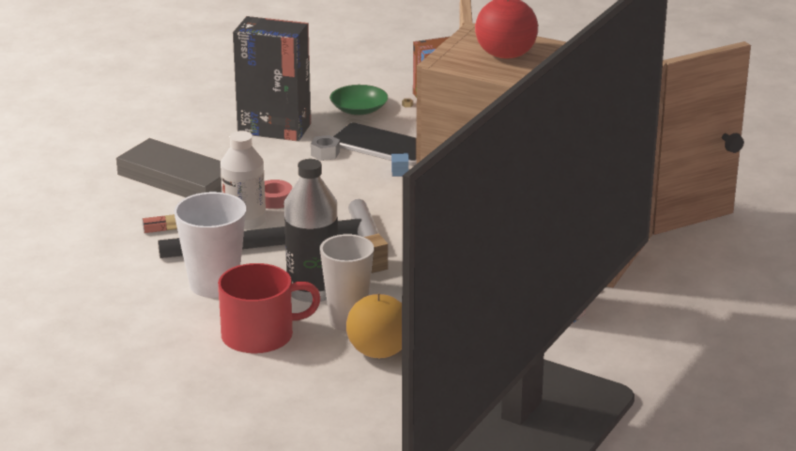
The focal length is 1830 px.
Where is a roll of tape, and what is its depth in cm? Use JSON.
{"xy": [276, 193], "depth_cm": 259.8}
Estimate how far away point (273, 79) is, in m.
2.699
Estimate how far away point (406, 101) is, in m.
2.849
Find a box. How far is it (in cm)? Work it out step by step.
Position in the image: (272, 77)
Edge pixels: (270, 19), (273, 137)
Apparent size = √((273 − 270)² + (137 − 19)²) = 118 px
Real size ≈ 17.8 cm
Depth = focal length × real size ÷ apparent size = 1830 × 17.8 ÷ 118 = 276.1 cm
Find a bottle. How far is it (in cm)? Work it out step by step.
Position in the image: (309, 227)
Edge pixels: (311, 159), (311, 283)
Apparent size = 283 − 159 = 124 px
Real size ≈ 16.2 cm
Depth = focal length × real size ÷ apparent size = 1830 × 16.2 ÷ 124 = 239.1 cm
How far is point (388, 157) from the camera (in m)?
2.687
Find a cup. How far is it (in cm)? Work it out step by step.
Position in the image: (345, 274)
Edge pixels: (346, 235), (346, 319)
Apparent size = 319 − 235 = 84 px
Real size ≈ 10.5 cm
Depth = focal length × real size ÷ apparent size = 1830 × 10.5 ÷ 84 = 228.8 cm
